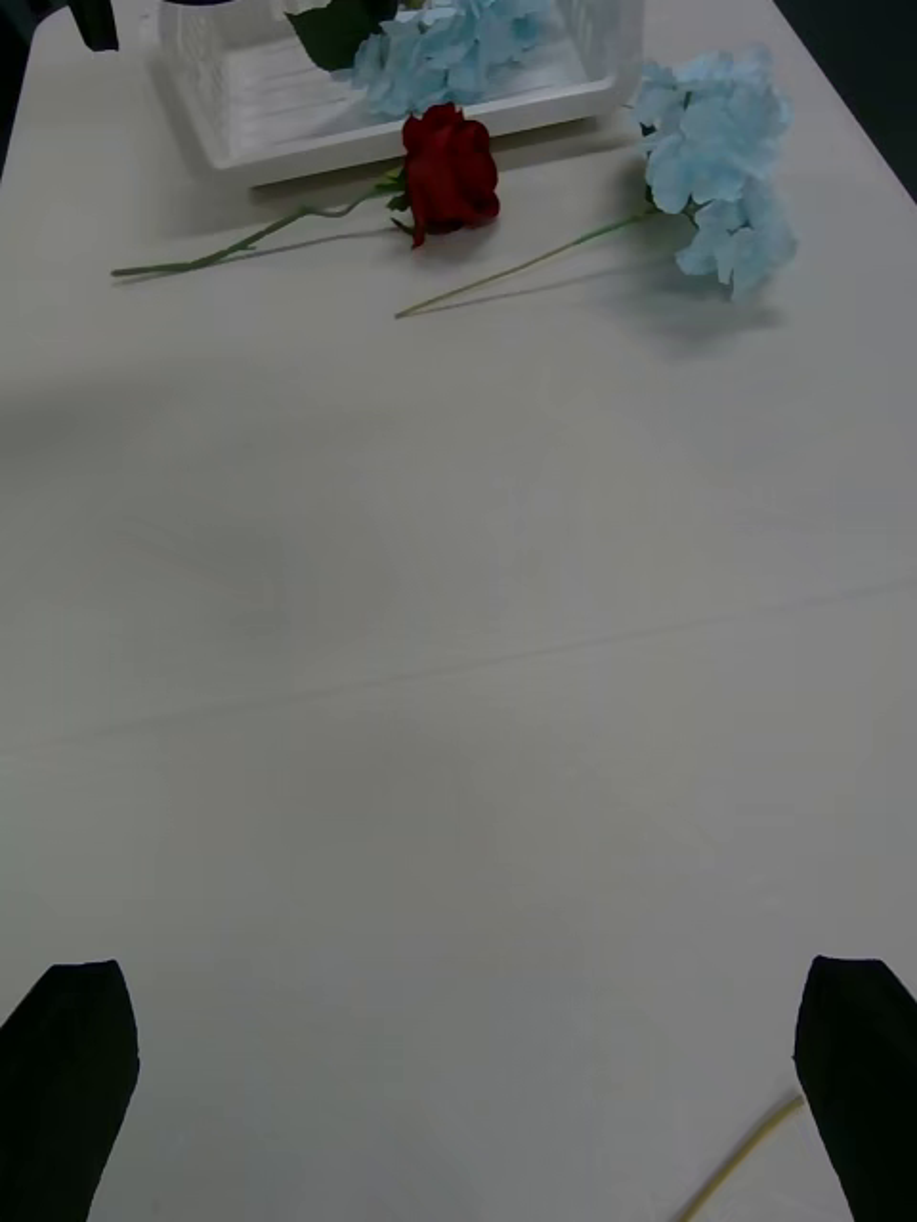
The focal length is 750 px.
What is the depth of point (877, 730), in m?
0.371
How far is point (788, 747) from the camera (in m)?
0.373
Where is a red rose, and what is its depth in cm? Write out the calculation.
Location: (451, 167)
Opposite edges: (405, 179), (495, 165)
Apparent span = √((495 - 405)² + (179 - 165)²) = 91 px
Actual span ≈ 6.8 cm
Depth = focal length × actual span / apparent span = 750 × 6.8 / 91 = 56.0 cm
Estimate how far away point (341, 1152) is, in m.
0.317
